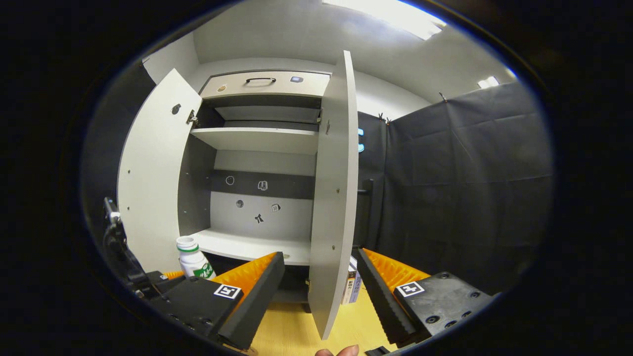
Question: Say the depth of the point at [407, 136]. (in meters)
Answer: 1.054 m

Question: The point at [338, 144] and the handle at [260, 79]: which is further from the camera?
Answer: The handle at [260, 79]

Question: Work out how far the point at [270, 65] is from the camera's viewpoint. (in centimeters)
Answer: 128.7 cm

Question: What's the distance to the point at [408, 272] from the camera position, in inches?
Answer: 3.2 in

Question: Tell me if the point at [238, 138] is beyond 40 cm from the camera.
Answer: Yes

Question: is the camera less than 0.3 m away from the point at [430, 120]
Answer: No

